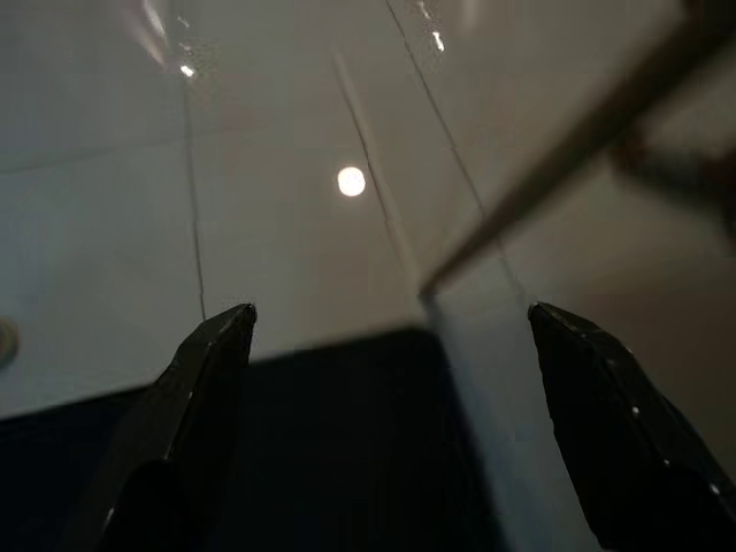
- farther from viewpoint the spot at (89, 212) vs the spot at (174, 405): spot at (89, 212)
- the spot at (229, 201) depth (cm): 83.7
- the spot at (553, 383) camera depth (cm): 9.8
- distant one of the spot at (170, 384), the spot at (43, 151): spot at (43, 151)
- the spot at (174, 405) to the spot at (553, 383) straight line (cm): 7.3
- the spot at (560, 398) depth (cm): 9.4
